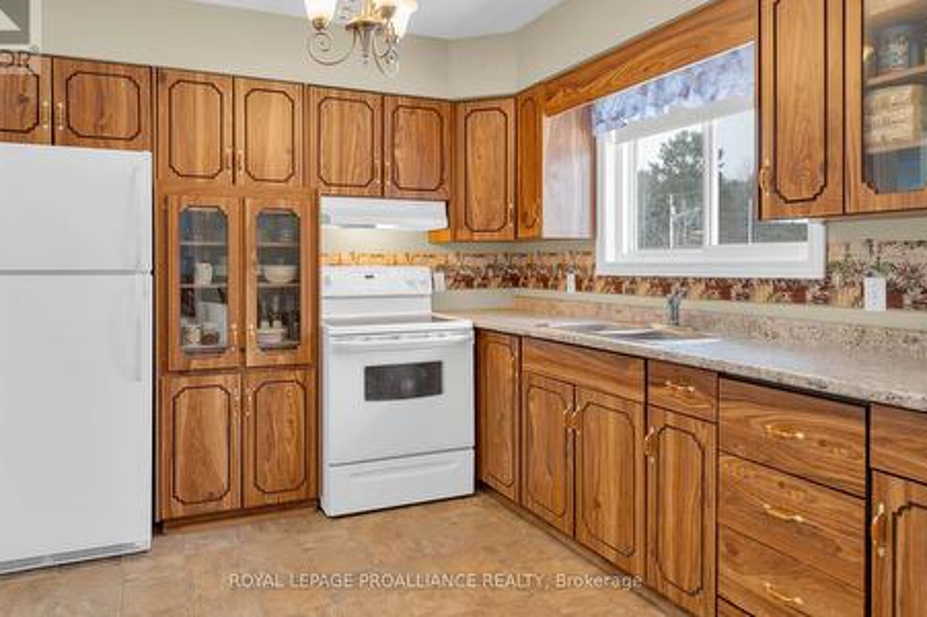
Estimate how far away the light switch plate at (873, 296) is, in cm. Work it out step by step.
Opposite edges: (875, 276), (875, 311)
Real span ≈ 11.4 cm
Apparent span = 311 - 276 = 35 px
Focal length ≈ 660 px
Distance from the camera = focal length * real span / apparent span = 660 * 11.4 / 35 = 215.0 cm
